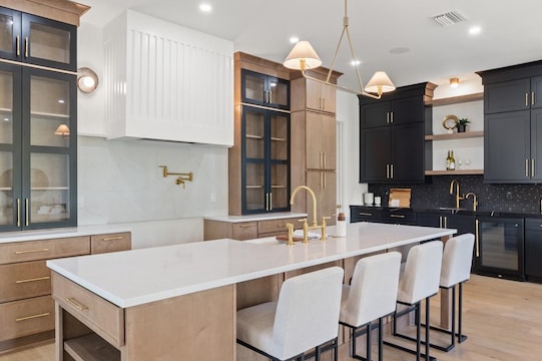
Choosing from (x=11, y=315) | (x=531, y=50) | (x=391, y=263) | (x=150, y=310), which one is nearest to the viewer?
(x=150, y=310)

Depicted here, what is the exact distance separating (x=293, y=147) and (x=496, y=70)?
2.94 metres

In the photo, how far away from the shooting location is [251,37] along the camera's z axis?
4.34 metres

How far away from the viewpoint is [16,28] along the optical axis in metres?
3.32

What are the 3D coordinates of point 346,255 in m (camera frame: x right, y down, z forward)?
(0.44, 0.43, 2.32)

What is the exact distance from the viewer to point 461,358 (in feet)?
9.47

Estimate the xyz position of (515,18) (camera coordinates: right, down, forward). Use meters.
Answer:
(2.30, -1.52, 3.83)

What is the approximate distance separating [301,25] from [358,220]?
3.72 meters

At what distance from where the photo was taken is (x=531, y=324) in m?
3.60

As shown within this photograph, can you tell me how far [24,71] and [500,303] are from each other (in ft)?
16.6

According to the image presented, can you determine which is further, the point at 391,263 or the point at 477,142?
the point at 477,142

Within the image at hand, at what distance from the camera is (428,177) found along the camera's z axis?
6.43 m

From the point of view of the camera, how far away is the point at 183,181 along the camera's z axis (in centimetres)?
464

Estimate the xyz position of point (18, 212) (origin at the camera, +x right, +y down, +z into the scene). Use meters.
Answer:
(-2.06, 0.26, 3.30)

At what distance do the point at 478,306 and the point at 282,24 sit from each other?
349 cm

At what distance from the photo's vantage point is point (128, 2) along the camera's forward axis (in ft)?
11.6

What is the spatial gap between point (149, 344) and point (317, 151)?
4206 mm

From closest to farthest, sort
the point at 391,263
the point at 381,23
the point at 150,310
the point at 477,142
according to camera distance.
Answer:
the point at 150,310 < the point at 391,263 < the point at 381,23 < the point at 477,142

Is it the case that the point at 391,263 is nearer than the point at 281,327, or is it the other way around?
the point at 281,327

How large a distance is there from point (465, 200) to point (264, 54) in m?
3.75

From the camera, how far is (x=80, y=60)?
388cm

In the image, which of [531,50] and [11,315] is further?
[531,50]

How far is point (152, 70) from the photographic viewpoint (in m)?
3.89
